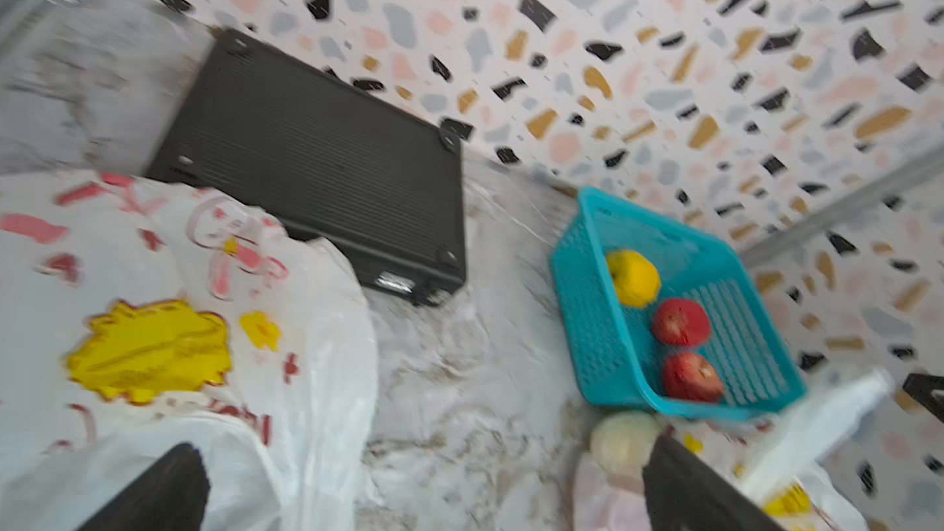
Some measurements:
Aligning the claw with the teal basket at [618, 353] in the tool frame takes 19.8 cm to the right and 23.7 cm down.
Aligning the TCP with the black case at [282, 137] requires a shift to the left.
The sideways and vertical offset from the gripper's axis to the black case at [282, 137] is 13.0 cm to the left and 3.6 cm down.
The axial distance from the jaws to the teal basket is 28.0 cm.
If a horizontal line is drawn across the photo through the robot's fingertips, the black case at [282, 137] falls above it.
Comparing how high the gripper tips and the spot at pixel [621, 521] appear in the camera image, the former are higher.
